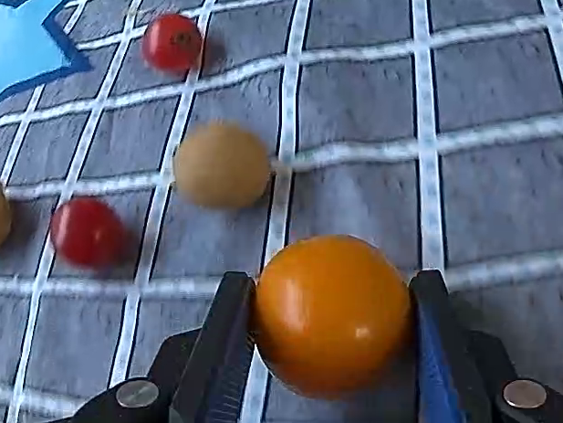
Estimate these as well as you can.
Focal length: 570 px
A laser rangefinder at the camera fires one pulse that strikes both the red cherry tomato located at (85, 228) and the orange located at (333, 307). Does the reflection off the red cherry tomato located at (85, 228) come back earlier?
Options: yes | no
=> no
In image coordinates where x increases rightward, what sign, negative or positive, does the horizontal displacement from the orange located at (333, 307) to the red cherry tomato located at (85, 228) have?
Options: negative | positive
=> negative
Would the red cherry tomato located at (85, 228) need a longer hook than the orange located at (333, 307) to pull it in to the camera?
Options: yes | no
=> yes
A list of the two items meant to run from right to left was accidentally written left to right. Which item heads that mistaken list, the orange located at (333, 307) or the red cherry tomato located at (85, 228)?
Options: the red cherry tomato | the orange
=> the red cherry tomato
